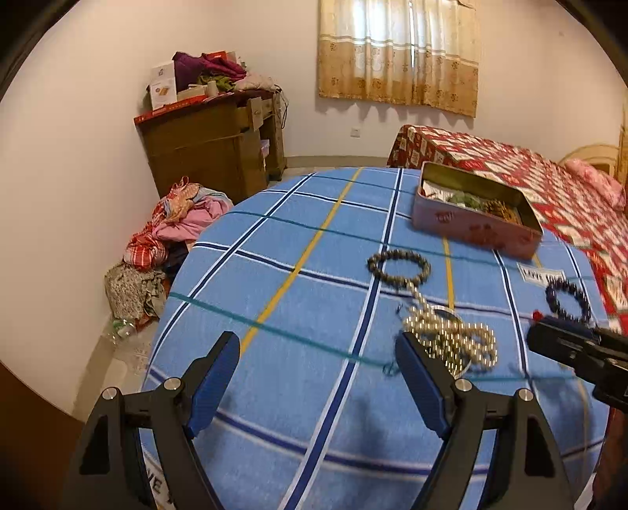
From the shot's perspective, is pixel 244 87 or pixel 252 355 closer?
pixel 252 355

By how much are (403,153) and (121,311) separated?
1637 mm

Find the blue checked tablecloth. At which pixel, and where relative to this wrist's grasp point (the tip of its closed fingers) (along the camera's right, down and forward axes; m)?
(314,274), offset (-0.002, -0.030, 0.107)

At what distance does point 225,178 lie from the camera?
1.105 meters

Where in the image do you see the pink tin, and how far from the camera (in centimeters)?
(471, 229), 26.6 centimeters

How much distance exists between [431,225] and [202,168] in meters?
1.158

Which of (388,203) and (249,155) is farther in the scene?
(249,155)

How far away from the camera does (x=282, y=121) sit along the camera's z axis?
6.035 feet

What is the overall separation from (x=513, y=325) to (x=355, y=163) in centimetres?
223.1

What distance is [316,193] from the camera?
0.363 m

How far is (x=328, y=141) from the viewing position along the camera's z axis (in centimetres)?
202.6

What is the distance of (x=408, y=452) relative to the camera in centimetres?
10.8

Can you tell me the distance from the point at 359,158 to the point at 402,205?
2.024 meters

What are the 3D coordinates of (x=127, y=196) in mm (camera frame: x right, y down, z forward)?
(-935, -364, 881)

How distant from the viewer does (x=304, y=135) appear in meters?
1.989

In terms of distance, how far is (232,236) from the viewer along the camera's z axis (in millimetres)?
282

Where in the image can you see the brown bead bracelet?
[398, 264]

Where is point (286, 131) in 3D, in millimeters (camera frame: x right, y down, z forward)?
(-276, -1281, 1951)

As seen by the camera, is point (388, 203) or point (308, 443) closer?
point (308, 443)

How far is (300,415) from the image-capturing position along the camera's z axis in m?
0.133
